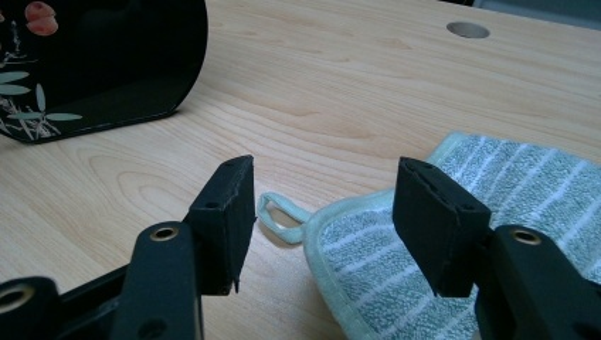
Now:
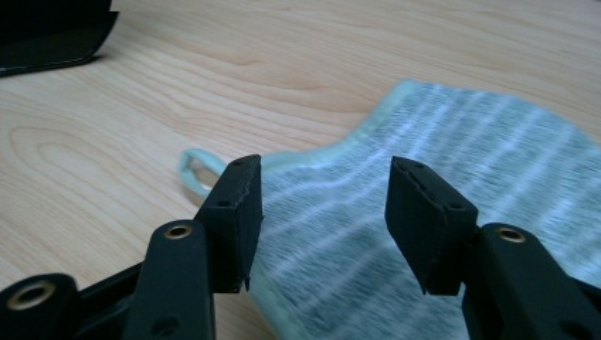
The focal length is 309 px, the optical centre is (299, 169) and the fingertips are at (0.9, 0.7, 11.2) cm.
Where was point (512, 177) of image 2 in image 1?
[561, 224]
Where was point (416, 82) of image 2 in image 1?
[462, 134]
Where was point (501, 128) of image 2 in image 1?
[547, 178]
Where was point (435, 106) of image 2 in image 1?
[482, 156]
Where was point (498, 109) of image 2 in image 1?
[543, 161]
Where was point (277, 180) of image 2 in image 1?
[349, 222]
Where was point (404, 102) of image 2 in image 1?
[454, 153]
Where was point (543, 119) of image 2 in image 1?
[588, 171]
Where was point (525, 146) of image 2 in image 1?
[572, 196]
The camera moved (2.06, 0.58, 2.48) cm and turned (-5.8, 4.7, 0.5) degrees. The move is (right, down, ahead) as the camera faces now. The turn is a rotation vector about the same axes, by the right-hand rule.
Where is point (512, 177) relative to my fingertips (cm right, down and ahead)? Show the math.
In image 1: (561, 224)
Lens distortion: small
Without the rotation = (561, 224) rotated by (5.8, -4.7, -0.5) degrees = (518, 188)
Disparity in y = 188 - 177 = 11 px
Pixels from centre = 188 - 169 = 19 px
Depth = (focal length * move down - pixels from centre * move ahead) / disparity = (309 * 0.58 - 19 * 2.48) / 11 = (179.22 - 47.12) / 11 = 132.1 / 11 = 12.0 cm
Right of the camera = (x - centre x) * depth / focal length = (512 - 299) * 12.0 / 309 = 8.3 cm
Down from the camera = (y - centre y) * depth / focal length = (177 - 169) * 12.0 / 309 = 0.3 cm
Offset = (right, down, depth) - fingertips = (8.3, 0.3, 12.0) - (0.9, 0.7, 11.2) = (7.4, -0.4, 0.8) cm
Between the fingers? no
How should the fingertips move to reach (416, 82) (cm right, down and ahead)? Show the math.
In image 1: (462, 134)
Lens distortion: small
Without the rotation = (462, 134) rotated by (5.8, -4.7, -0.5) degrees = (433, 103)
Disparity in y = 103 - 82 = 21 px
Pixels from centre = 103 - 169 = -66 px
Depth = (focal length * move down - pixels from centre * move ahead) / disparity = (309 * 0.58 - (-66) * 2.48) / 21 = (179.22 - (-163.68)) / 21 = 342.9 / 21 = 16.3 cm
Right of the camera = (x - centre x) * depth / focal length = (416 - 299) * 16.3 / 309 = 6.2 cm
Down from the camera = (y - centre y) * depth / focal length = (82 - 169) * 16.3 / 309 = -4.6 cm
Offset = (right, down, depth) - fingertips = (6.2, -4.6, 16.3) - (0.9, 0.7, 11.2) = (5.3, -5.3, 5.1) cm
Between the fingers? no
